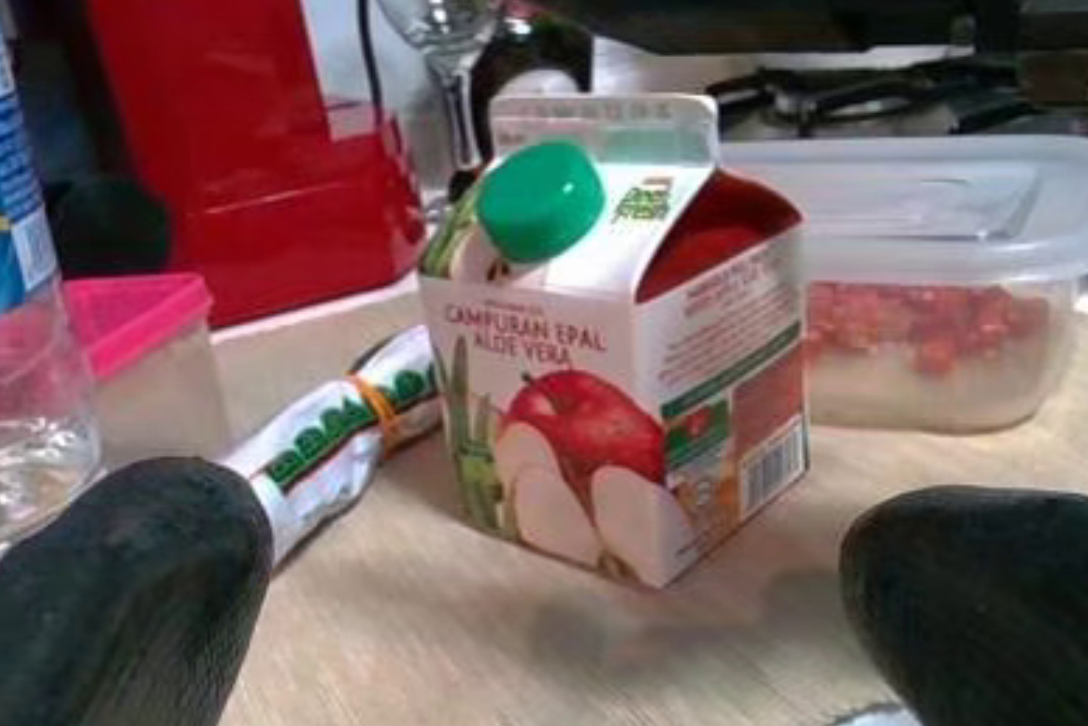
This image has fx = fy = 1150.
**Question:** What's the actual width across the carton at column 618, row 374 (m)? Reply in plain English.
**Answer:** A grasp on the carton at column 618, row 374 requires a jaw opening of about 0.089 m.

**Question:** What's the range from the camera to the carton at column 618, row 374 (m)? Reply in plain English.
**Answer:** Seen from the camera, the carton at column 618, row 374 lies at a depth of 0.245 m.

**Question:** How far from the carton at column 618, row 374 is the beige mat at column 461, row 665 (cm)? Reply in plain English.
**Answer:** The distance separating the beige mat at column 461, row 665 and the carton at column 618, row 374 is roughly 7.1 cm.

